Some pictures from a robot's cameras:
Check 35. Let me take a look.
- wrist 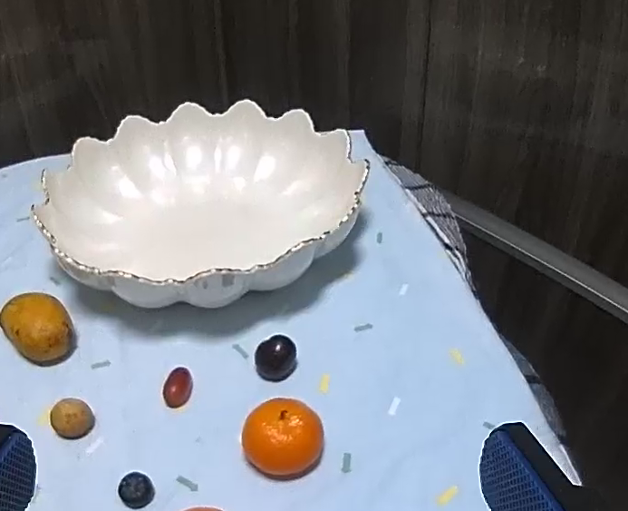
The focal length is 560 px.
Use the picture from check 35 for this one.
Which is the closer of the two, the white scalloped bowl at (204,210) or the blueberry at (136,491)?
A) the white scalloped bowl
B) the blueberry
B
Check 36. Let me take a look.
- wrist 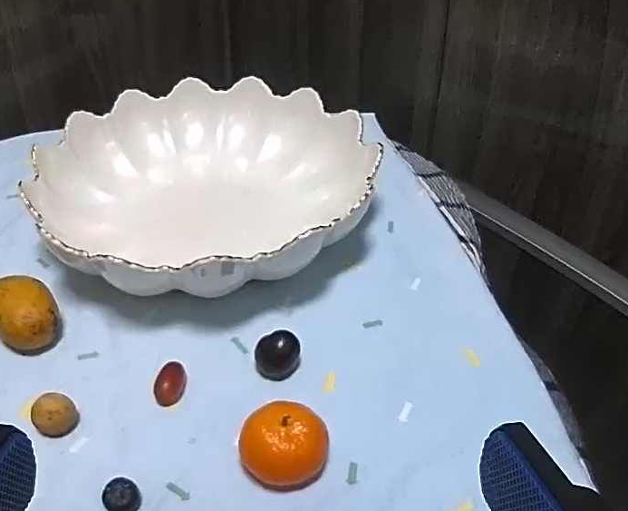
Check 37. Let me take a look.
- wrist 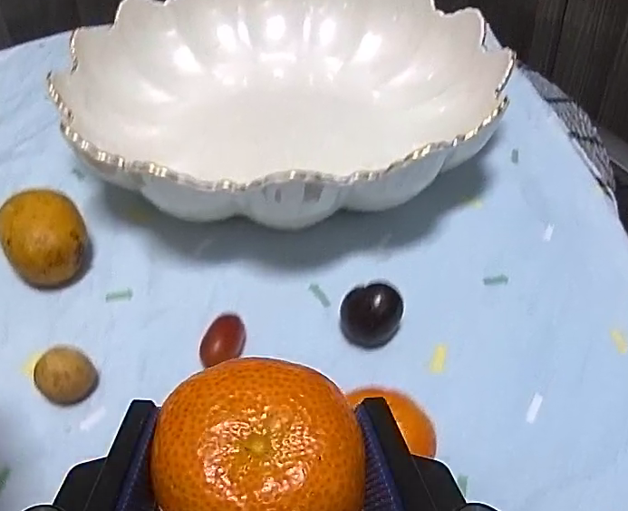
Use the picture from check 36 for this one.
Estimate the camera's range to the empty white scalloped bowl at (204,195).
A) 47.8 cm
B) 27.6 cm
A
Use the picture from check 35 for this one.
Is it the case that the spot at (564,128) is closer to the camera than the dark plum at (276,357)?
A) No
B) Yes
A
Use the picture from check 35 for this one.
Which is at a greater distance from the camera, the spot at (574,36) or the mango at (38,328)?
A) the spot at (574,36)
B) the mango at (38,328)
A
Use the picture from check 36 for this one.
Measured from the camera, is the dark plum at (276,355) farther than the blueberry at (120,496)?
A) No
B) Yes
B
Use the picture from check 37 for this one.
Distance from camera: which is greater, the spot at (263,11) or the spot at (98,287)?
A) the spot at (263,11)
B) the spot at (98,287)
A
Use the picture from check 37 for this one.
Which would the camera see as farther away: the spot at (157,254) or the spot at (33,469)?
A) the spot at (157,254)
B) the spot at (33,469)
A
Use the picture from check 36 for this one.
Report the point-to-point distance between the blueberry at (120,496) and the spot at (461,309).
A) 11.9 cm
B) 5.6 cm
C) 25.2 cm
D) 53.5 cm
C
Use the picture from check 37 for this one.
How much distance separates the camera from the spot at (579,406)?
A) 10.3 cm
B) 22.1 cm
B
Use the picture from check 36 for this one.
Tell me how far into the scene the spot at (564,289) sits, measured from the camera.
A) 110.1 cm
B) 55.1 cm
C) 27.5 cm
B
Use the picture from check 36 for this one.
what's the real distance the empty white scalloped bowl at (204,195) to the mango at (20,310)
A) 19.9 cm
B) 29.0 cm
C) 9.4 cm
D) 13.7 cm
A
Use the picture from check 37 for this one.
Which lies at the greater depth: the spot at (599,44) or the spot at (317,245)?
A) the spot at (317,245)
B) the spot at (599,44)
B
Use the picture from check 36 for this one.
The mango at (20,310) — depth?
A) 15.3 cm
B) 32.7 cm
B
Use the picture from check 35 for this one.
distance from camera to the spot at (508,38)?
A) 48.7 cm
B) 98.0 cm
A
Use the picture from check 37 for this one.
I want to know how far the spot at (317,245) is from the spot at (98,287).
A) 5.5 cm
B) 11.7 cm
B
